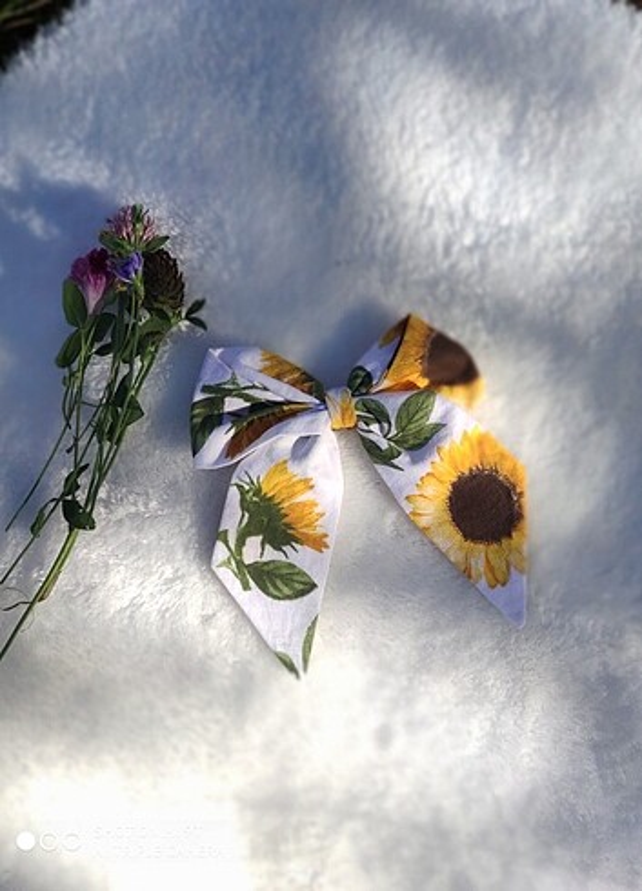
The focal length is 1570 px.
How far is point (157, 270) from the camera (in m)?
0.574
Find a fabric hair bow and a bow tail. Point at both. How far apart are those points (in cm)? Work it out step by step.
Fabric hair bow: at (311, 471), depth ≈ 58.7 cm
Bow tail: at (282, 539), depth ≈ 59.1 cm
Difference in the image plane ≈ 2.8 cm
Depth difference = 59.1 - 58.7 = 0.4 cm
Distance = √(difference in the image plane² + depth difference²) = √(2.8² + 0.4²) = 2.8 cm
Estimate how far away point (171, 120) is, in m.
0.595
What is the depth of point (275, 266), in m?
0.601
